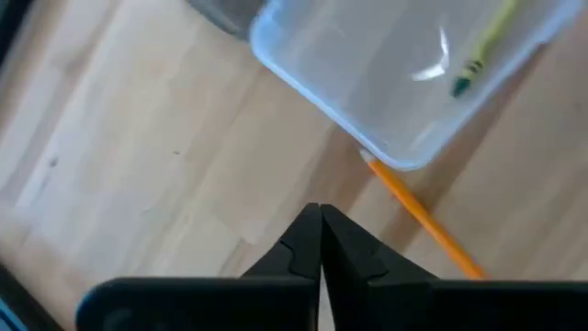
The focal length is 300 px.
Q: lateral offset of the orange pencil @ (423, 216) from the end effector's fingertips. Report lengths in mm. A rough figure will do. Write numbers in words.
right by seventy millimetres
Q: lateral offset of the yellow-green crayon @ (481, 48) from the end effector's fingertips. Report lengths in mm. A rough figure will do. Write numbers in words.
right by one hundred three millimetres
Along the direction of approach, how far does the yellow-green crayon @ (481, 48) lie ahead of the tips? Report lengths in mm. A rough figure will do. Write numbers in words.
ninety-eight millimetres
